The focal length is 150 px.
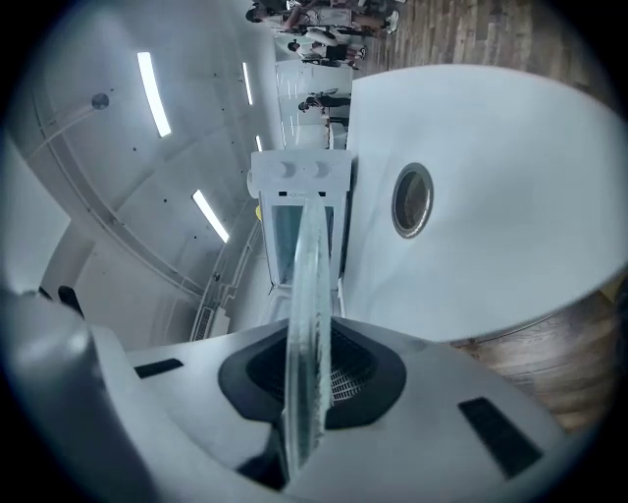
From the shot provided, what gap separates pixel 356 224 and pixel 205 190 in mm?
3636

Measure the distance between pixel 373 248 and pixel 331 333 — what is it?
0.16 metres

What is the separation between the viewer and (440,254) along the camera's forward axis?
78 mm

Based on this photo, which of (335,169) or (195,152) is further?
(195,152)

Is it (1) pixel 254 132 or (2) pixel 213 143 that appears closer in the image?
(2) pixel 213 143

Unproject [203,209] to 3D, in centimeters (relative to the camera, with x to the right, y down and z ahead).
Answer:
(-184.9, -64.1, 205.1)

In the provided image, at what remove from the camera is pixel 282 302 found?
1.497 feet

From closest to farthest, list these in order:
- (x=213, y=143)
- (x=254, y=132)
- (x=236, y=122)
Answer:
1. (x=213, y=143)
2. (x=236, y=122)
3. (x=254, y=132)

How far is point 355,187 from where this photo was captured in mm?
334

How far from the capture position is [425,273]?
0.09 metres

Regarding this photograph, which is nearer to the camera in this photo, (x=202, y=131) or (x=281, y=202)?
(x=281, y=202)

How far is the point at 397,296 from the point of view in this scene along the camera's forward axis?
0.423 ft

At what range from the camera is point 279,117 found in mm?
3513

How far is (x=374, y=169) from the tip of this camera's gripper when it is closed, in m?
0.22

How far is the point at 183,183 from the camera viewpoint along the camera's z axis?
2.10 m

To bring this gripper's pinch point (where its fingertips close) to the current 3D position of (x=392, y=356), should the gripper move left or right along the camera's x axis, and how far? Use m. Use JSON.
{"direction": "right", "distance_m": 0.043}

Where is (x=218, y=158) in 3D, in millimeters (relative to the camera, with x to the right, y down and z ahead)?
(-2349, -2165, 2853)

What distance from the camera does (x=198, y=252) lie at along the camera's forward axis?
2.65 metres

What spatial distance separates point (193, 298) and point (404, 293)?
3.50m

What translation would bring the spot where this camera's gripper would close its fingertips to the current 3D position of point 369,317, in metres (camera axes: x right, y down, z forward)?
(0.088, 0.052, 0.099)

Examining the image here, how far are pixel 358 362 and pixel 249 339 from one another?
6.1cm

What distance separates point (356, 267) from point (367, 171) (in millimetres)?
195

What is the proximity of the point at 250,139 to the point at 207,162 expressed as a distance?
78.38 inches

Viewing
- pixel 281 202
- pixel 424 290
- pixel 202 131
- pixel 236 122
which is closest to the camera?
pixel 424 290

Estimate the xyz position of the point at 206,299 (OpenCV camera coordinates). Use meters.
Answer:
(-2.132, 0.984, 2.415)

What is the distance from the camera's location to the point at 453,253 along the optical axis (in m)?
0.07

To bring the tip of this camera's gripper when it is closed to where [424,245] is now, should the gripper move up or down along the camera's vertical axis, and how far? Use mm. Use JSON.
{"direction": "up", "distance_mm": 56}
